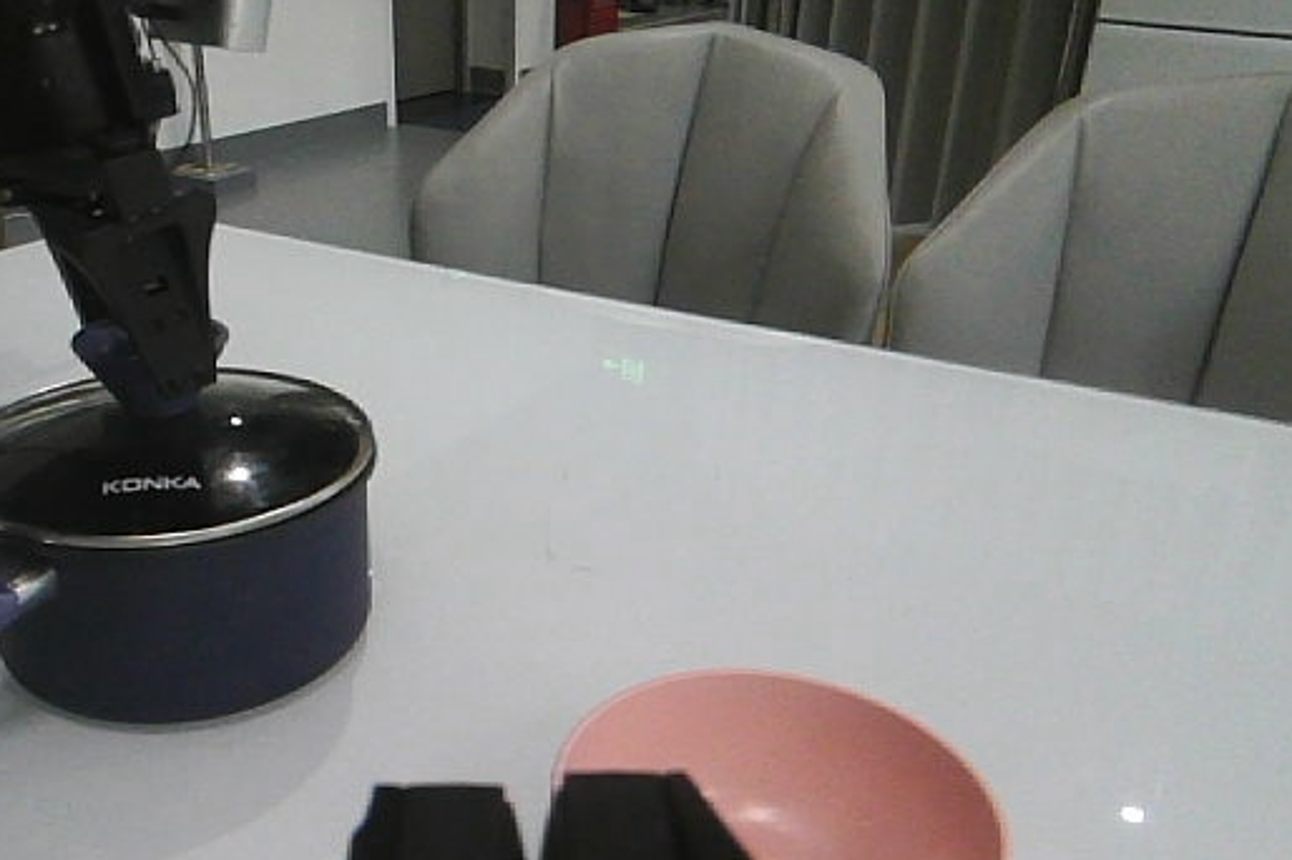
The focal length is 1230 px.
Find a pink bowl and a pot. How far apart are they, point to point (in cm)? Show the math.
Pink bowl: pixel (865, 818), depth ≈ 41.9 cm
Pot: pixel (172, 567), depth ≈ 45.5 cm
Difference across the image ≈ 25.8 cm
Depth difference = 45.5 - 41.9 = 3.6 cm
Total distance = sqrt(difference across the image^2 + depth difference^2) = sqrt(25.8^2 + 3.6^2) = 26.0 cm
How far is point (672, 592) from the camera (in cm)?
59.7
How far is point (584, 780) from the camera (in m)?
0.110
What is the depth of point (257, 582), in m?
0.472
